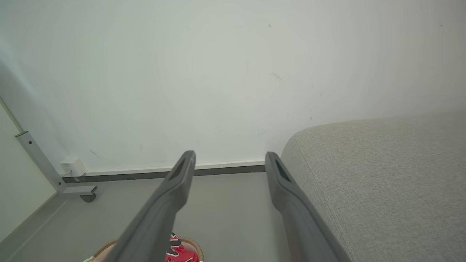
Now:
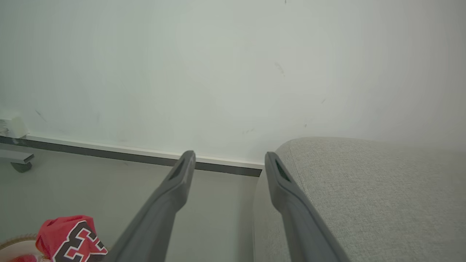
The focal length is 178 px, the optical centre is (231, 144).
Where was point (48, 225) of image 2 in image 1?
hidden
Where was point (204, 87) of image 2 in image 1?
[218, 106]
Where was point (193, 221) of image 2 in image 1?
[231, 215]
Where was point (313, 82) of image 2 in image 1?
[307, 81]
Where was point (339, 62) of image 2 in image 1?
[325, 59]
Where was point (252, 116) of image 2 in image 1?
[262, 119]
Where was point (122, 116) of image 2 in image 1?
[158, 142]
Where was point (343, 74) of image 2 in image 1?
[331, 67]
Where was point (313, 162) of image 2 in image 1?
[310, 145]
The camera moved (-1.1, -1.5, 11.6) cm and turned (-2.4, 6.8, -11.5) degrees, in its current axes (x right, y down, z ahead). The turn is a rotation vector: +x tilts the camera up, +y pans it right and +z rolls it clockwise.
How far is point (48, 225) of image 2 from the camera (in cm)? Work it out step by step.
Match in image 1: hidden, so can't triangulate
Depth by eye: about 30.8 cm
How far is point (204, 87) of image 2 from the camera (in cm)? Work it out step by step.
Match in image 1: (218, 106)
Lens distortion: small
Without the rotation = (218, 106) rotated by (2.4, -6.8, 11.5) degrees = (205, 94)
Parallax in y = 94 - 87 = 7 px, too small to triangulate
Depth by eye: about 56.5 cm
